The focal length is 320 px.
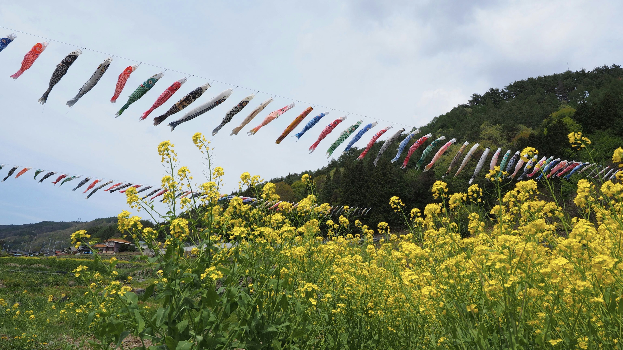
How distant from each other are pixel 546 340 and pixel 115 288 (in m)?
2.75

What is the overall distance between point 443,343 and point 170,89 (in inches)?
233

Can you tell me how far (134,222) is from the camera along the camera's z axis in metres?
2.41

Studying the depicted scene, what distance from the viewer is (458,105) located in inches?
2303

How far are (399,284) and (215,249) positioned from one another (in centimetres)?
186

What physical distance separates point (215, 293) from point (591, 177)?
2647 millimetres

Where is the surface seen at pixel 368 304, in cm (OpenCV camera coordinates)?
(54, 123, 306)

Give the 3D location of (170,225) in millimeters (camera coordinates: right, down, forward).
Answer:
(-998, 357, 2277)

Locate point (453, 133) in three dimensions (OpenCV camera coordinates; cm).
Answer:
(1778, -527, 4047)

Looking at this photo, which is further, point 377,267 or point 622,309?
point 377,267

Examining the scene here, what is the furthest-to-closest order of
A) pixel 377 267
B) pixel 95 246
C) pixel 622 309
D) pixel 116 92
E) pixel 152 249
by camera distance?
pixel 95 246
pixel 116 92
pixel 377 267
pixel 152 249
pixel 622 309

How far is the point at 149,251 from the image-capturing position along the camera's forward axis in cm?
393

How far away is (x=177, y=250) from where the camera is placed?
6.95 ft

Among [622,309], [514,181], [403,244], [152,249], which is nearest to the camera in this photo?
[622,309]

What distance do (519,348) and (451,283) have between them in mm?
599

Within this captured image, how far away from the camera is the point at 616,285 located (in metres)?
1.73

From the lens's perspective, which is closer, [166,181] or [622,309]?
[622,309]

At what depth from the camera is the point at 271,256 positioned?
2588 mm

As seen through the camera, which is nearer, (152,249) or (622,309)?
(622,309)

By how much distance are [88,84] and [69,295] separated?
6164mm

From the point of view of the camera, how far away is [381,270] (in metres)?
3.74

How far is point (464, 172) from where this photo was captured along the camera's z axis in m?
26.4

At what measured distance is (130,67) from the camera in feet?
19.0
